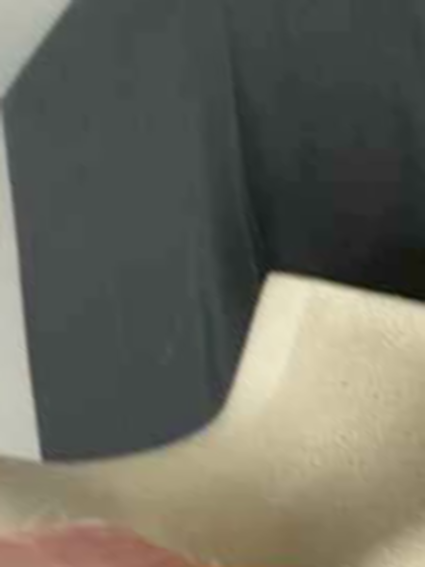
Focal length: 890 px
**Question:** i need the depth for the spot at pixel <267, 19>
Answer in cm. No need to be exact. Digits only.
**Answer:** 50

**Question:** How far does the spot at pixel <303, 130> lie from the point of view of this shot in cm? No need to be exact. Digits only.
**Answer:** 48

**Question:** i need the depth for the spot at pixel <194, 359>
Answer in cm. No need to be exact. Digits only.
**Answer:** 63

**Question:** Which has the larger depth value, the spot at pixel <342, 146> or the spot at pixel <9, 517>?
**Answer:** spot at pixel <342, 146>

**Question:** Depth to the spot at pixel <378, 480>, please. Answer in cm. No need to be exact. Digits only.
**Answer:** 34

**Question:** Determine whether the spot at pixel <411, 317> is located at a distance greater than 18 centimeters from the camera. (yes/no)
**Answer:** yes

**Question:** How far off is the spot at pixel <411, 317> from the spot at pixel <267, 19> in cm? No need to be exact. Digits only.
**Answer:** 23

